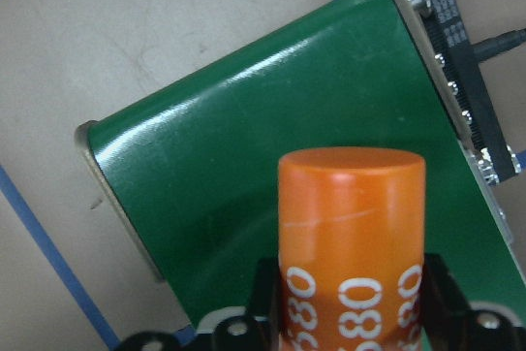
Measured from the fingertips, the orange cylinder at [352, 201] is 46 millimetres away.
